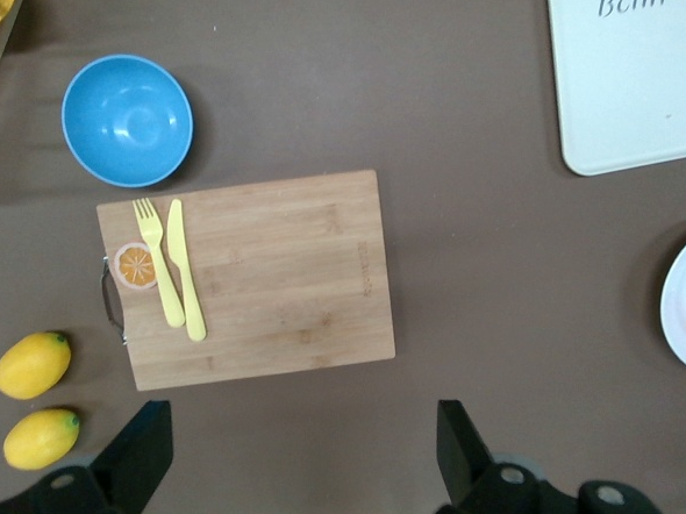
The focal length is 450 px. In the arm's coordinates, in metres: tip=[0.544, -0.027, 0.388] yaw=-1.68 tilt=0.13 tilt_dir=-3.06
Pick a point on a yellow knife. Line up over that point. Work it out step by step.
Yellow knife: pixel (176, 228)
Going straight down, the gripper lands at: (317, 225)
Offset right in the picture ≈ -0.166 m
Offset up in the picture ≈ 0.001 m
Picture right, in the arm's axes = (cos(yaw), sin(yaw)) = (cos(-1.68), sin(-1.68)) = (-0.109, -0.994)
Picture up, in the arm's axes = (-sin(yaw), cos(yaw)) = (0.994, -0.109)
Move = offset right * picture right + offset up * picture up = -0.166 * (-0.109, -0.994) + 0.001 * (0.994, -0.109) = (0.019, 0.165) m
Goal = tip + move = (0.544, -0.027) + (0.019, 0.165) = (0.563, 0.138) m
Distance to move = sqrt(0.019^2 + 0.165^2) = 0.166 m
Lined up to begin with (within 0.02 m)? 0.166 >= 0.02, so no
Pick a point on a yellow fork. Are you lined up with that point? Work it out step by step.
Yellow fork: pixel (150, 226)
Going straight down, the gripper lands at: (317, 225)
Offset right in the picture ≈ -0.195 m
Offset up in the picture ≈ 0.005 m
Picture right, in the arm's axes = (cos(yaw), sin(yaw)) = (cos(-1.68), sin(-1.68)) = (-0.109, -0.994)
Picture up, in the arm's axes = (-sin(yaw), cos(yaw)) = (0.994, -0.109)
Move = offset right * picture right + offset up * picture up = -0.195 * (-0.109, -0.994) + 0.005 * (0.994, -0.109) = (0.026, 0.193) m
Goal = tip + move = (0.544, -0.027) + (0.026, 0.193) = (0.570, 0.166) m
Distance to move = sqrt(0.026^2 + 0.193^2) = 0.195 m
Lined up (within 0.02 m)? 0.195 >= 0.02, so no
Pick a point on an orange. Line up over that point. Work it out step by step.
Orange: pixel (133, 263)
Going straight down, the gripper lands at: (317, 225)
Offset right in the picture ≈ -0.220 m
Offset up in the picture ≈ -0.039 m
Picture right, in the arm's axes = (cos(yaw), sin(yaw)) = (cos(-1.68), sin(-1.68)) = (-0.109, -0.994)
Picture up, in the arm's axes = (-sin(yaw), cos(yaw)) = (0.994, -0.109)
Move = offset right * picture right + offset up * picture up = -0.220 * (-0.109, -0.994) + (-0.039) * (0.994, -0.109) = (-0.015, 0.223) m
Goal = tip + move = (0.544, -0.027) + (-0.015, 0.223) = (0.529, 0.196) m
Distance to move = sqrt((-0.015)^2 + 0.223^2) = 0.224 m
Lined up to begin with (within 0.02 m)? 0.224 >= 0.02, so no
